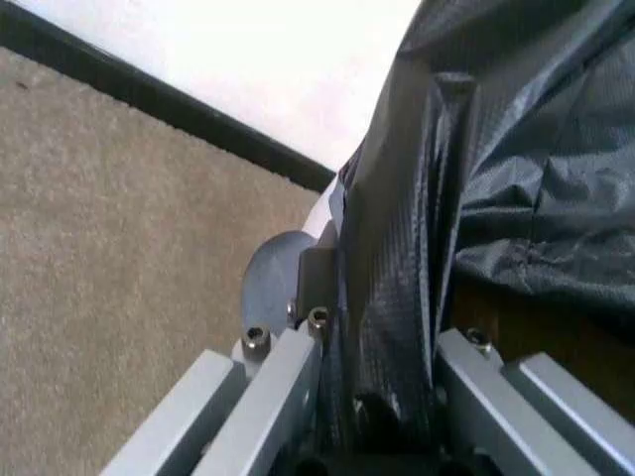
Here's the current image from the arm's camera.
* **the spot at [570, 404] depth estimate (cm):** 7
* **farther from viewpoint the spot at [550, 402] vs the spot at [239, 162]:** spot at [239, 162]
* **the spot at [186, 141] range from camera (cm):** 47
